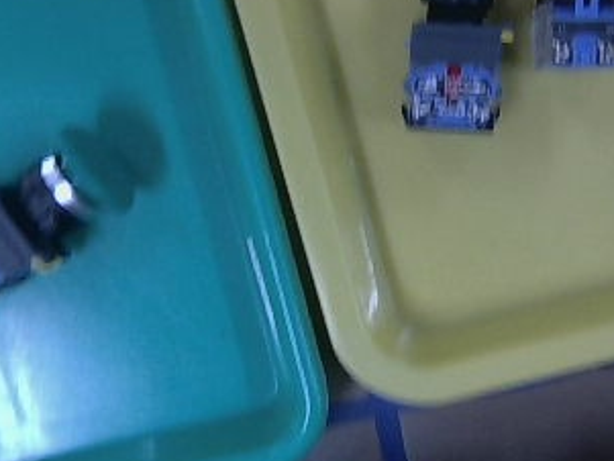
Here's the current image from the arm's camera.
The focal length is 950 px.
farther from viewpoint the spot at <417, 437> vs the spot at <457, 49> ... spot at <417, 437>
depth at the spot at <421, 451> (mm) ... 389
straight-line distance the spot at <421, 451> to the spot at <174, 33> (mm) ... 194
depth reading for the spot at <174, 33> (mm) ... 374
